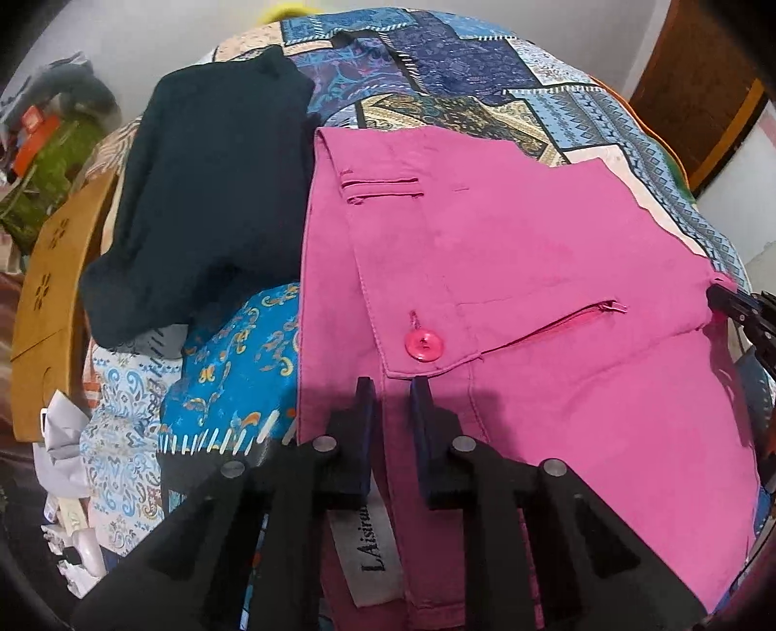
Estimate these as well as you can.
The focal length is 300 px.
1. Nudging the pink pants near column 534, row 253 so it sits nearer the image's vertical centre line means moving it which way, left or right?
Left.
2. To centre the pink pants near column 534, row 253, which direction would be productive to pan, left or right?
Right.
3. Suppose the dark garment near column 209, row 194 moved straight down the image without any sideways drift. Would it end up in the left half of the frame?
Yes.
